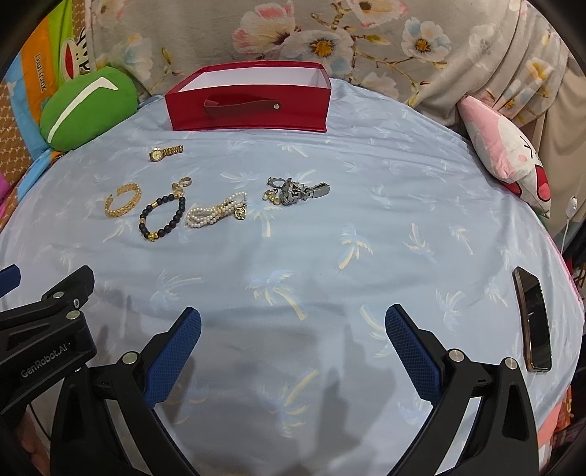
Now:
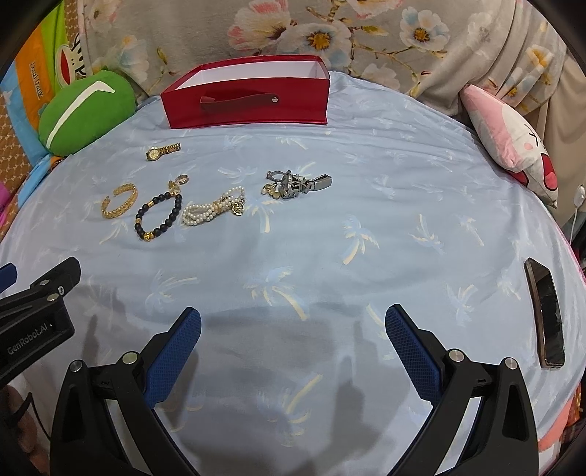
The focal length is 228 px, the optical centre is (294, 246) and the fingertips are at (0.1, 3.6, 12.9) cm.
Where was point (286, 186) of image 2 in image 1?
[287, 193]
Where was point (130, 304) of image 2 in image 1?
[136, 302]
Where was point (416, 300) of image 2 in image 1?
[407, 303]
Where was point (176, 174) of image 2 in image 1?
[179, 176]
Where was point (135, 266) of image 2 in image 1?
[140, 265]
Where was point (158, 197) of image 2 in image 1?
[162, 198]
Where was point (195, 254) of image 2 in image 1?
[199, 255]
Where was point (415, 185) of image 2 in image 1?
[410, 195]
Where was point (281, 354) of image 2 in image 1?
[281, 350]
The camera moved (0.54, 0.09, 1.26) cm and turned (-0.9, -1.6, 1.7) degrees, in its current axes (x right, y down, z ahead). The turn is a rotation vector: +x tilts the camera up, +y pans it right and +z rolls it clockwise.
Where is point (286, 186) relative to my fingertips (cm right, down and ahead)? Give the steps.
Same point in image 1: (287, 193)
Lens distortion: small
With the camera's turn undone = (287, 193) rotated by (0.9, 1.6, -1.7) degrees = (292, 189)
Disparity in x = 292 - 286 = 6 px, too small to triangulate
Depth ~ 24.1 cm
Right of the camera ~ -0.8 cm
Down from the camera ~ -6.5 cm
Offset = (right, down, depth) - fingertips = (-0.8, -6.5, 24.1) - (0.1, 3.6, 12.9) = (-0.9, -10.1, 11.2) cm
Between the fingers? no
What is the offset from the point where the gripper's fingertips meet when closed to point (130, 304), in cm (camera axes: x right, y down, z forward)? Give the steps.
Same point in image 1: (136, 302)
Lens distortion: too large to triangulate
Depth ~ 15.2 cm
Right of the camera ~ -13.9 cm
Down from the camera ~ 5.0 cm
Offset = (right, down, depth) - fingertips = (-13.9, 5.0, 15.2) - (0.1, 3.6, 12.9) = (-14.0, 1.4, 2.3) cm
Between the fingers? no
